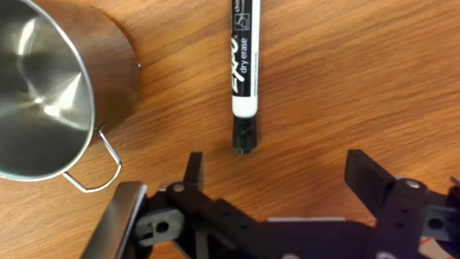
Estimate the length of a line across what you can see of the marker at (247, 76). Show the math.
Actual span ≈ 1.8 cm
Opposite edges: (231, 76), (258, 77)
Span in the image = √((258 − 231)² + (77 − 76)²) = 27 px
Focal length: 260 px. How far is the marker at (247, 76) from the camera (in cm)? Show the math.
Distance = focal length × actual span ÷ span in the image = 260 × 1.8 ÷ 27 = 17.3 cm
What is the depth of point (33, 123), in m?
0.186
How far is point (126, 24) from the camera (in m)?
0.182
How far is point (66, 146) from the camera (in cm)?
17.6
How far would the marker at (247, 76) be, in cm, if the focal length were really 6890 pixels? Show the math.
Distance = focal length × actual span ÷ span in the image = 6890 × 1.8 ÷ 27 = 459.3 cm
